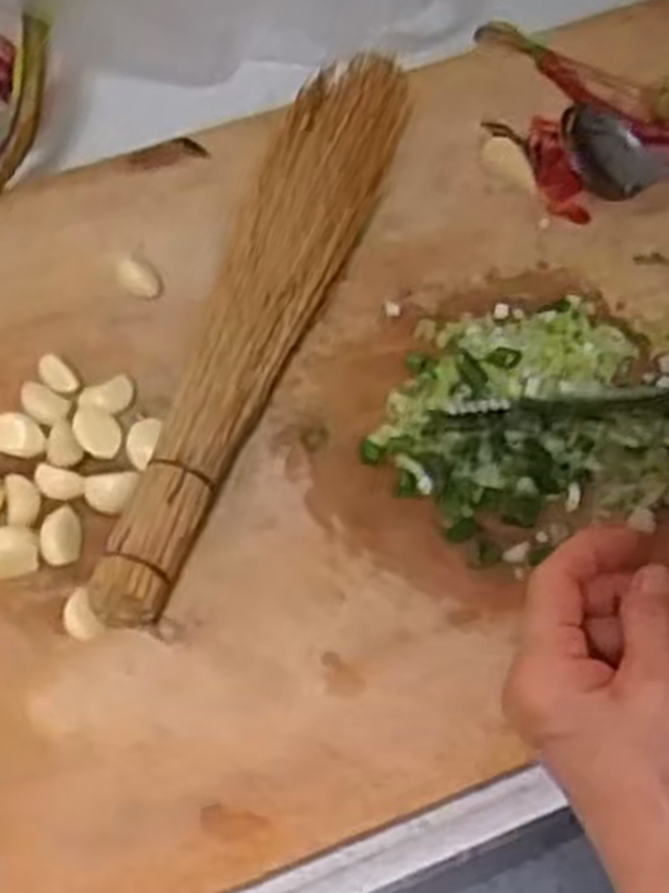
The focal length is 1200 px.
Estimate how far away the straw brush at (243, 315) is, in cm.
61.7
